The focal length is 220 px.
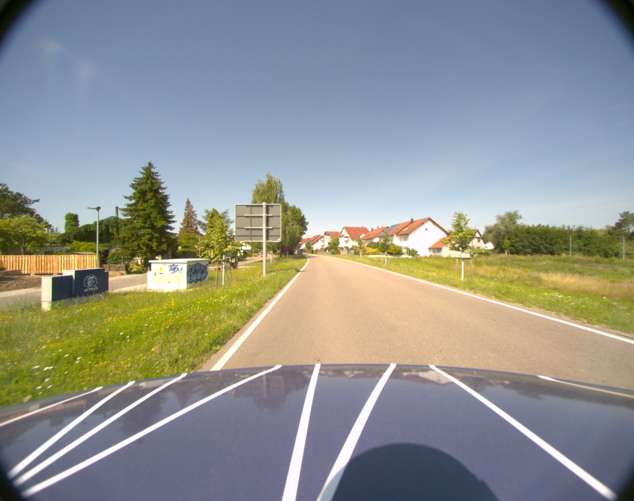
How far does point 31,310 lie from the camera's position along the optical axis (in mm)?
9414

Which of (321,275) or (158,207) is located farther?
(158,207)

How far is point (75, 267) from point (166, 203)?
11.2 meters

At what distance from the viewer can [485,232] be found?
71957 millimetres

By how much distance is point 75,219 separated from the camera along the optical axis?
119 feet

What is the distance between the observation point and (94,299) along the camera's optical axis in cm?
1037

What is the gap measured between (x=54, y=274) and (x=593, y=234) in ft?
332

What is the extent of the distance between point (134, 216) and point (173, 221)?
4124mm

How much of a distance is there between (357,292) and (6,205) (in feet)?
193

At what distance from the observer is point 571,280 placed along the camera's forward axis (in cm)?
2303

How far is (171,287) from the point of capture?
14.2 meters

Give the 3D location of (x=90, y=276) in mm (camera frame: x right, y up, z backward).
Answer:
(-10688, -1080, -10449)

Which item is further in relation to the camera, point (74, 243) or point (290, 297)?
point (74, 243)

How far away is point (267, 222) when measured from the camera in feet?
47.6

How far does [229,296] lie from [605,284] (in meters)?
32.0

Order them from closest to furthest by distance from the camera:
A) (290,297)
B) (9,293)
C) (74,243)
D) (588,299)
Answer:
(290,297) → (9,293) → (588,299) → (74,243)

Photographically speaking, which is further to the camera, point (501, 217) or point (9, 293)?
point (501, 217)

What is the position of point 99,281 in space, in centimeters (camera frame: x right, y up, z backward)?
(-1069, -137, -1087)

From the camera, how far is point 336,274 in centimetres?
1574

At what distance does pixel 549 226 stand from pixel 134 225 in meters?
88.8

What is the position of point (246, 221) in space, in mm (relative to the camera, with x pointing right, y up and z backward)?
(-4680, 2073, -14549)

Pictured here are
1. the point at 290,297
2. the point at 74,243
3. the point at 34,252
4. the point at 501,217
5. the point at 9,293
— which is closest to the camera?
the point at 290,297

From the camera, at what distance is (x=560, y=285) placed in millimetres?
20317
